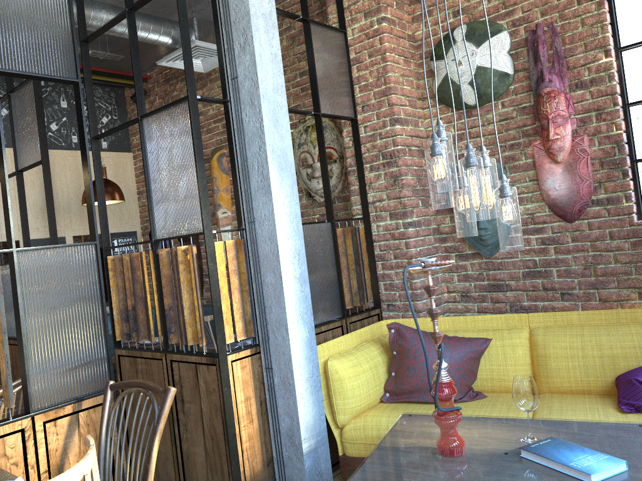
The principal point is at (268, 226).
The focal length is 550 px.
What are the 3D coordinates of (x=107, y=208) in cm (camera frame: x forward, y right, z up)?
(590, -172, 19)

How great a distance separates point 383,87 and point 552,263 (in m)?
1.47

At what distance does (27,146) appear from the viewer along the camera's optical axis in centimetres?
398

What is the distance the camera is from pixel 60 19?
2234mm

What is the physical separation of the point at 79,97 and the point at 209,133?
3.04 metres

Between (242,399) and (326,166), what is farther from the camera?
(326,166)

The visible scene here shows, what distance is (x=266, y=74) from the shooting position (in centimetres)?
274

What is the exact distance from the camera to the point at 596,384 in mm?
2779

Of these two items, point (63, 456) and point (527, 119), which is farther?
point (527, 119)

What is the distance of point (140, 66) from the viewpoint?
3.00 m

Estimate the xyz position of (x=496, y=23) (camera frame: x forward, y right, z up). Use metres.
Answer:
(3.29, 1.36, 1.21)

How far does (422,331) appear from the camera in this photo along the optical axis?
3.06 metres

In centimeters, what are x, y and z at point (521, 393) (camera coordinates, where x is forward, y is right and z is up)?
(199, 91, -60)

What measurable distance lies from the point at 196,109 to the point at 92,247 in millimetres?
869

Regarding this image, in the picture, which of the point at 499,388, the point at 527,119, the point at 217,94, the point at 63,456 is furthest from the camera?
the point at 217,94

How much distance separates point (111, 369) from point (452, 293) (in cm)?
237

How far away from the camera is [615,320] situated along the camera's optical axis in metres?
2.93

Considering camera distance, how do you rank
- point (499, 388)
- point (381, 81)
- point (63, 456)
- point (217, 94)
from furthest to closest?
point (217, 94) → point (381, 81) → point (499, 388) → point (63, 456)

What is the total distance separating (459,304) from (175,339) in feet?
6.28

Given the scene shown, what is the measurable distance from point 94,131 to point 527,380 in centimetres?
265

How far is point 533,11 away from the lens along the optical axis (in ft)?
10.6

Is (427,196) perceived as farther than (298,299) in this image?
Yes

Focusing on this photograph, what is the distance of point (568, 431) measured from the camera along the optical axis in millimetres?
2050
